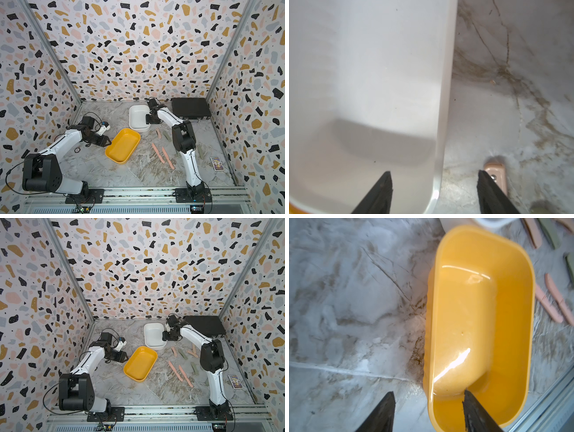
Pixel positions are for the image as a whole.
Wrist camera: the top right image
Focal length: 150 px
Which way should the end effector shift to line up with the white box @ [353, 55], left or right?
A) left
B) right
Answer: A
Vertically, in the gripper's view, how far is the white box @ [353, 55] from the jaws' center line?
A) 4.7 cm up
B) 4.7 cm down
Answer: A
